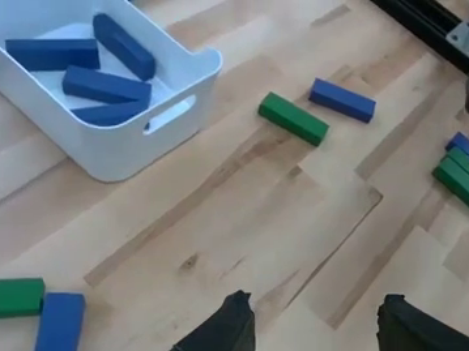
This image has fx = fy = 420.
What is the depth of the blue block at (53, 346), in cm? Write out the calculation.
Actual span ≈ 2.7 cm
Edges: (35, 343), (76, 350)
Span in pixels = √((76 − 35)² + (350 − 343)²) = 42 px
Distance = focal length × actual span / span in pixels = 420 × 2.7 / 42 = 27.0 cm
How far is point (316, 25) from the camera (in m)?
0.546
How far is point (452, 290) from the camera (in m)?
0.410
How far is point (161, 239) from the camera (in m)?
0.353
